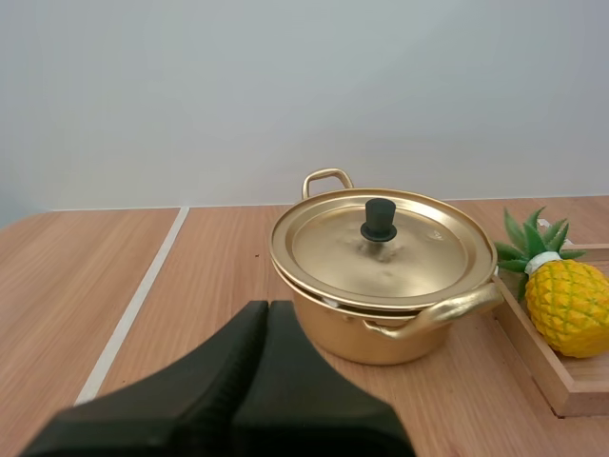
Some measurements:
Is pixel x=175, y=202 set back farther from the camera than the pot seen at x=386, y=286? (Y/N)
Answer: Y
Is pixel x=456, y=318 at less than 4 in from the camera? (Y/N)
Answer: N
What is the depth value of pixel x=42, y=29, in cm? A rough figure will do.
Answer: 38 cm
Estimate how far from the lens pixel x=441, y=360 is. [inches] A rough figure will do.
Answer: 11 in
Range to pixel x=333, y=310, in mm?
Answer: 228 mm
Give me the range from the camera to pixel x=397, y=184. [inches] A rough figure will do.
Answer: 19 in
